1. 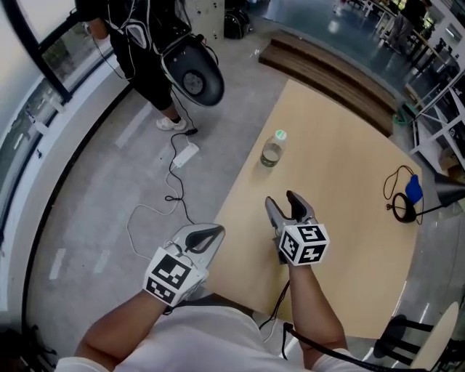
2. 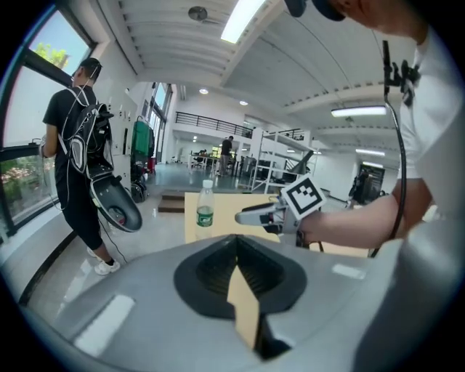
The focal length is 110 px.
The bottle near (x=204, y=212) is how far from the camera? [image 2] Roughly 0.35 metres
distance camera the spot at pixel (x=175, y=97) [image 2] Roughly 4.14 metres
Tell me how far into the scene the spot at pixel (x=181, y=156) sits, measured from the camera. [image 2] Roughly 5.04 metres
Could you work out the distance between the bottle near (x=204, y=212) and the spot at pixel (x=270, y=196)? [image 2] Roughly 0.88 metres
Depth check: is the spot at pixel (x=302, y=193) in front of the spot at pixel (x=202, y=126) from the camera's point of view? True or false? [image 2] True
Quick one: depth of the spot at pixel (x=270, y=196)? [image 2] Roughly 1.10 metres
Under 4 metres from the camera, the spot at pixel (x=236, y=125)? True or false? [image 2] False
